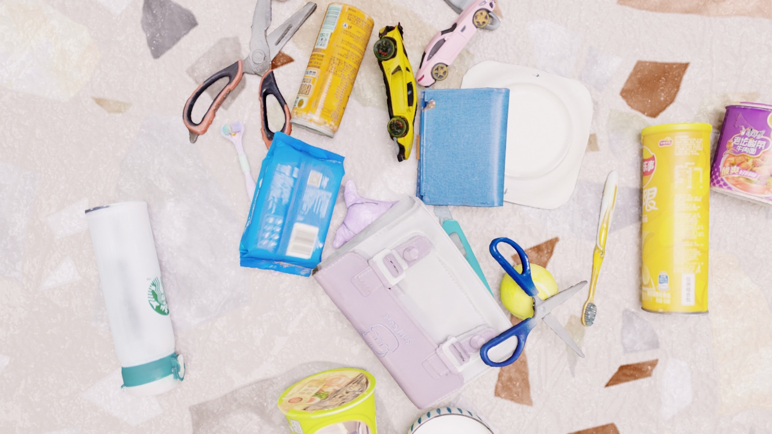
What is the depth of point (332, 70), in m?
0.614
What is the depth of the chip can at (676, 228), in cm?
63.1
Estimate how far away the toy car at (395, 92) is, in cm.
63.7
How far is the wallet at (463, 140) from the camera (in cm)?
62.8
